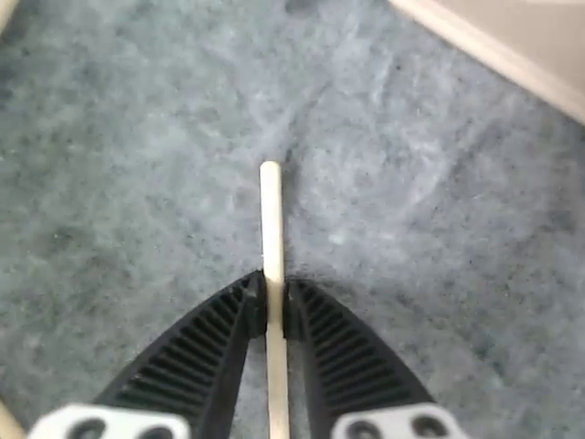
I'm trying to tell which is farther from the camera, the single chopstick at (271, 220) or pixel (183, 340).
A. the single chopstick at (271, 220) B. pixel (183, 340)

A. the single chopstick at (271, 220)

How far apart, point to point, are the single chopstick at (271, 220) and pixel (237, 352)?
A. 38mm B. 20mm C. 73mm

A. 38mm

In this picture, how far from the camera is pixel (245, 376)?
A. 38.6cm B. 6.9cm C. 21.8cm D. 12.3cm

D. 12.3cm

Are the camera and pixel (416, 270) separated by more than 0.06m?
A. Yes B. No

A. Yes

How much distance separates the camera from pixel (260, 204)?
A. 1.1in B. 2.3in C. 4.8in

C. 4.8in

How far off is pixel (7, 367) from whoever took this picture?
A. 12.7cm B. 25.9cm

A. 12.7cm

